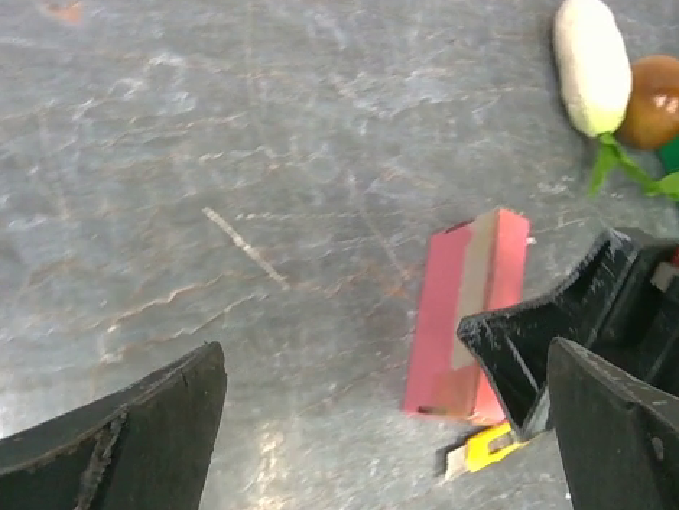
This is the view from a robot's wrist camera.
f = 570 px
How far is the spot at x=165, y=130 from where the picture was taken?

Looks like 353 millimetres.

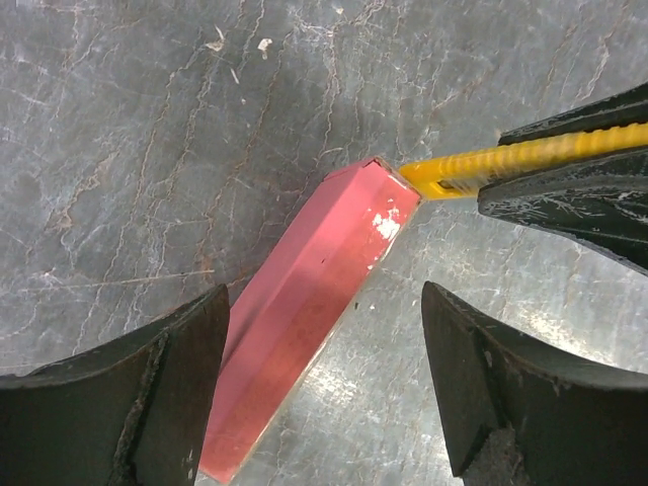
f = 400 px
How far is the spot at x=464, y=405 from where the picture was taken?

Looks like 103 millimetres.

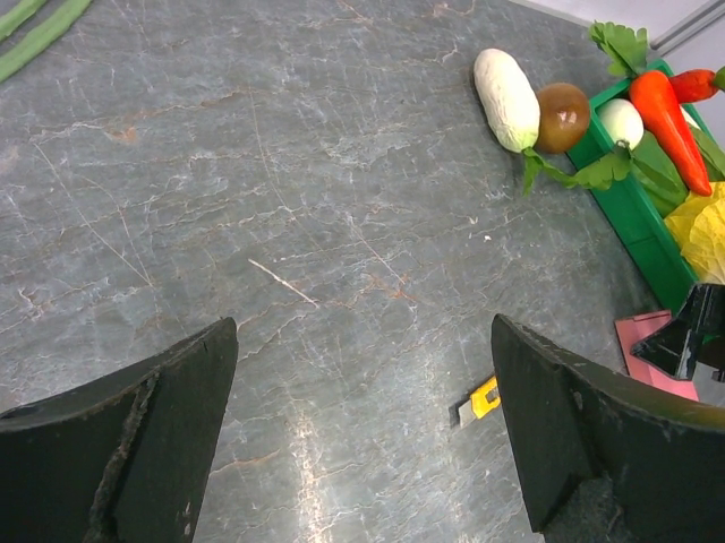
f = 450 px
How far is the spot at x=143, y=268 from where the picture was taken?

Looks like 321 millimetres.

